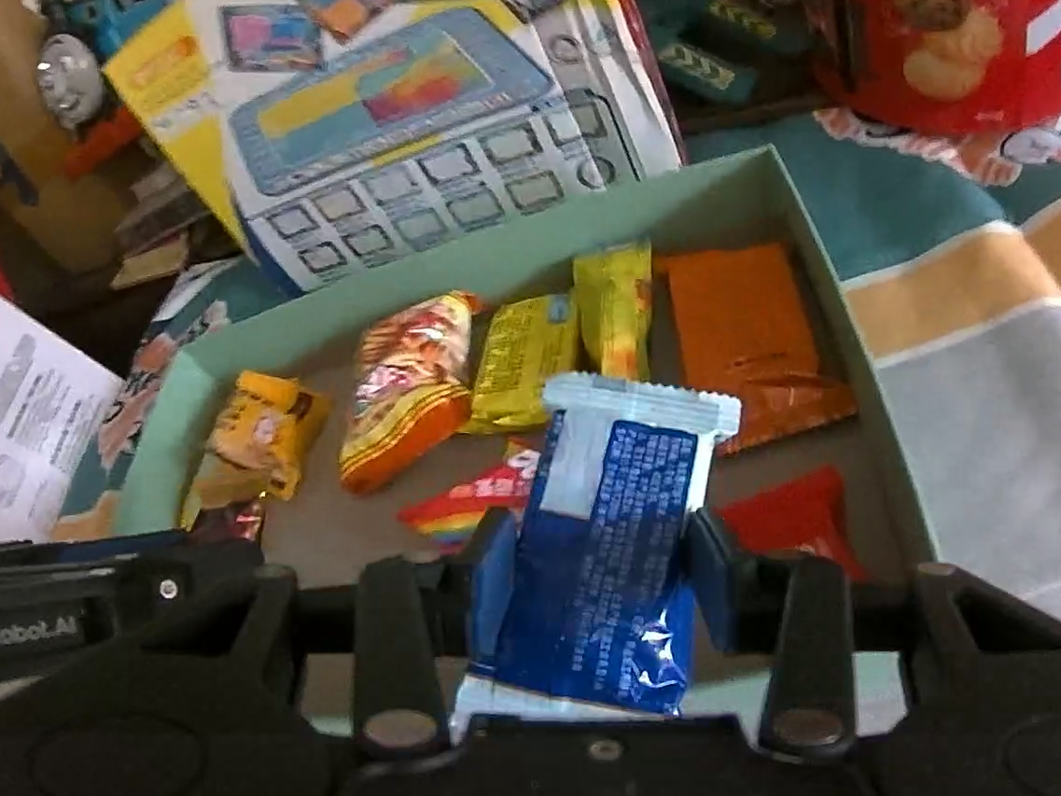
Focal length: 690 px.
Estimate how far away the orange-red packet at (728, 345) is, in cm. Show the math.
Physical span ≈ 5.6 cm
Edge pixels: (682, 360), (807, 321)
Apparent span = √((807 − 682)² + (360 − 321)²) = 131 px
Depth = focal length × physical span / apparent span = 690 × 5.6 / 131 = 29.5 cm
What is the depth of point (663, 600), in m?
0.137
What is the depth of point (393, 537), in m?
0.312
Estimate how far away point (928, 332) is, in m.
0.288
